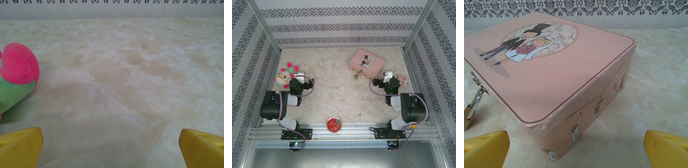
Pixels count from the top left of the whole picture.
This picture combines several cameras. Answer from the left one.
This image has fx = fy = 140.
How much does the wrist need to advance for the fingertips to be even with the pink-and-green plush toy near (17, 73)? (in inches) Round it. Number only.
3

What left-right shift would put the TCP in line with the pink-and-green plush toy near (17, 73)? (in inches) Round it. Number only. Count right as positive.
-4

